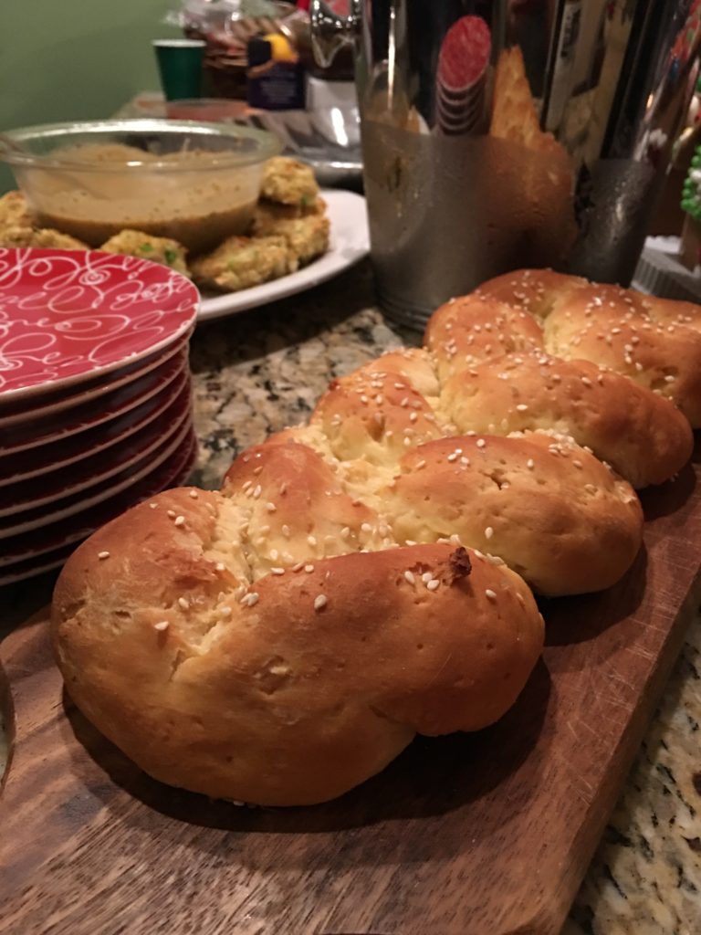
Which one is closer up, the green plastic cup located at column 181, row 67 or the spot at column 385, row 320?
=> spot at column 385, row 320
Let me check the distance from the spot at column 589, row 309 to the spot at column 385, row 320. Answer in cm. Roughly is fine.
=> 29
does the spot at column 490, row 769 exceed 100 centimetres in distance from the camera
=> No
What depth does the camera see the spot at column 590, row 627 at (cm)? Roughly is fine.
=> 79
i need the depth for the spot at column 589, row 309
Answer in cm. Roughly is fine.
=> 97
